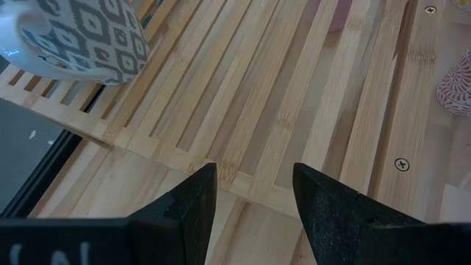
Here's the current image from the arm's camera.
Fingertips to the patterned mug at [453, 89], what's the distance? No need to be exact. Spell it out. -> thirty-four centimetres
